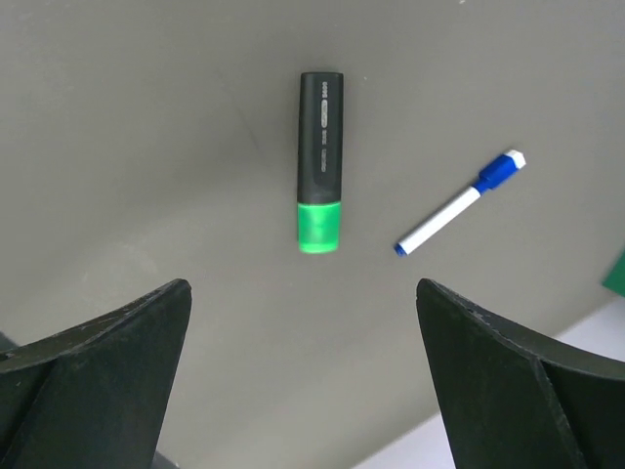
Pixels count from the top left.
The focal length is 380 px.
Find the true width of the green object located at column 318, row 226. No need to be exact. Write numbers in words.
one inch
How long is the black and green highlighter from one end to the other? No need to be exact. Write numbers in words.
four inches
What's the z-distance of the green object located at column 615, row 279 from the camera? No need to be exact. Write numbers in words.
fifteen inches
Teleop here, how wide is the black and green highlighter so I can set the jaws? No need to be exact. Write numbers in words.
one inch
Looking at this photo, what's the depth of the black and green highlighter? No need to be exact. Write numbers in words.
eight inches
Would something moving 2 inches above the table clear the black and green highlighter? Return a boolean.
true
